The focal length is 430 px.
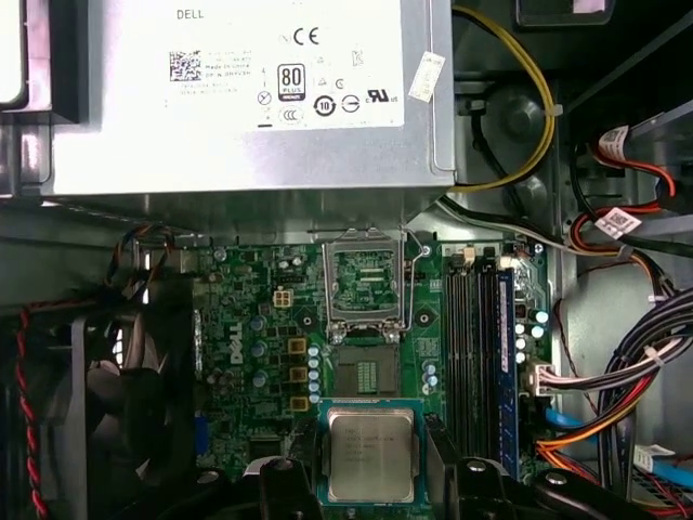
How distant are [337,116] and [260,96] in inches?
0.99

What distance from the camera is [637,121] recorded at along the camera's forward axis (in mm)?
218

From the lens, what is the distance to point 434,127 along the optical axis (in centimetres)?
13.5

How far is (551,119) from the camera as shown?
206 mm

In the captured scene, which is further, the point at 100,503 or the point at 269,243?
the point at 269,243

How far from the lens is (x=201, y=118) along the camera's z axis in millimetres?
135

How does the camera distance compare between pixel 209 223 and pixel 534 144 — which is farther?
pixel 534 144

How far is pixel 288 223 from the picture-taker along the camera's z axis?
23.4 cm

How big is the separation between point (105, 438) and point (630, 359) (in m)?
0.25

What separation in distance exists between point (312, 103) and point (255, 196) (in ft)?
0.12

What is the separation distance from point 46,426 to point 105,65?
0.12m

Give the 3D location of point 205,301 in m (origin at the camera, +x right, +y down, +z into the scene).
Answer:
(-0.092, 0.024, 0.277)

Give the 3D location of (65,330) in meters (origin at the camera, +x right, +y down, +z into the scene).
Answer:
(-0.092, 0.022, 0.139)

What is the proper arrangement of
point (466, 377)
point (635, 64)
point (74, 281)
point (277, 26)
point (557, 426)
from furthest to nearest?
1. point (466, 377)
2. point (557, 426)
3. point (635, 64)
4. point (74, 281)
5. point (277, 26)

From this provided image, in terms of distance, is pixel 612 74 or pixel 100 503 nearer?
pixel 100 503

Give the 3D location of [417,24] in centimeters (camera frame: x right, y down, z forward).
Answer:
(2.2, -7.6, 13.5)

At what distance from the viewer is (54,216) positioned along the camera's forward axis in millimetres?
165

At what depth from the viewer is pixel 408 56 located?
135 mm

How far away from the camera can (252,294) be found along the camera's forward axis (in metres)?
0.28

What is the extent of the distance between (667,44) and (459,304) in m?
0.17

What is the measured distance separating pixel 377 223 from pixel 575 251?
0.13 metres

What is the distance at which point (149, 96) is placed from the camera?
0.445ft

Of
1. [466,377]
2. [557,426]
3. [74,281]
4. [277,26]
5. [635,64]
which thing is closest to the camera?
[277,26]
